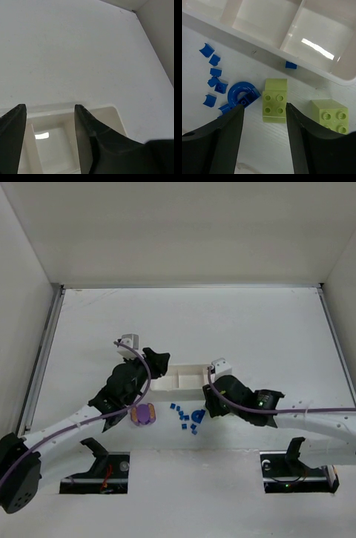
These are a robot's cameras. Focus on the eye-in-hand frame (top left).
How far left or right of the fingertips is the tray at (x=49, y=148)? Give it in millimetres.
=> My estimate is 12 millimetres left.
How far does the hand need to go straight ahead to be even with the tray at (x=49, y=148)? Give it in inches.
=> Looks like 1.7 inches.
